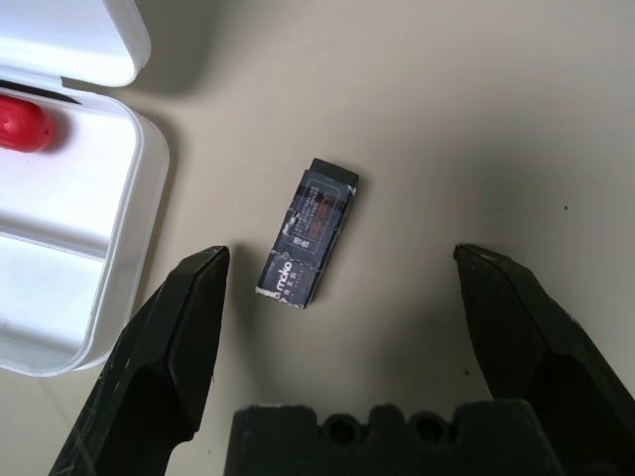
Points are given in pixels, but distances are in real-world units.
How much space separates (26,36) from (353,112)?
10.1 centimetres

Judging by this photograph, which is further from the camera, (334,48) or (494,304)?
(334,48)

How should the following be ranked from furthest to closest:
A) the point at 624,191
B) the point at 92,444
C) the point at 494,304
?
the point at 624,191 > the point at 494,304 > the point at 92,444

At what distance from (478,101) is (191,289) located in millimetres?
103

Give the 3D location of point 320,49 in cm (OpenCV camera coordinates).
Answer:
(0.3, -6.3, 12.9)

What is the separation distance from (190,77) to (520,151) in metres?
0.111

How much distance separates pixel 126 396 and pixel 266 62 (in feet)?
0.355

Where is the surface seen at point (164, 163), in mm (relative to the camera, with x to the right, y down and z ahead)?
(-48, -24, 127)

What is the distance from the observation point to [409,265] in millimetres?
123

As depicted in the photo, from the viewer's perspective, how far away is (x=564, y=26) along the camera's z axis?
12.2cm

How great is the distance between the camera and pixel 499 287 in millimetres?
95

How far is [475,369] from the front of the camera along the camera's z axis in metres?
0.119

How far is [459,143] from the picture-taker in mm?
123

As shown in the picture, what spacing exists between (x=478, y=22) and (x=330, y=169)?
70mm

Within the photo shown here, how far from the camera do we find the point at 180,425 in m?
0.088

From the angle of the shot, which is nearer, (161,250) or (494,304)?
(494,304)

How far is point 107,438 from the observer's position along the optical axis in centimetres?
6.3

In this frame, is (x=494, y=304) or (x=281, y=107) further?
(x=281, y=107)

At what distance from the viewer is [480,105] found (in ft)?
0.404

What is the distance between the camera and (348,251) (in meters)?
0.125

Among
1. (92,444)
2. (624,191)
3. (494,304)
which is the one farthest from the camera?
(624,191)

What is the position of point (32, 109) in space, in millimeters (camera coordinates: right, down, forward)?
(-90, -41, 124)

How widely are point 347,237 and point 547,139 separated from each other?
0.069 metres
